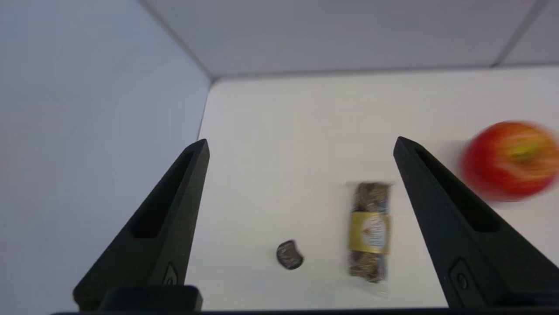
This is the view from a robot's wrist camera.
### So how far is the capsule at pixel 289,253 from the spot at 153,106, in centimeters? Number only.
25.5

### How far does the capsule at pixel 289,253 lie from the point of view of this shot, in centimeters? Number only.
35.6

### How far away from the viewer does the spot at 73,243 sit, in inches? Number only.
10.8

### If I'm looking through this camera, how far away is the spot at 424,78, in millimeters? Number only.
379

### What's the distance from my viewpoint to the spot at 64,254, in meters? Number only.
0.266

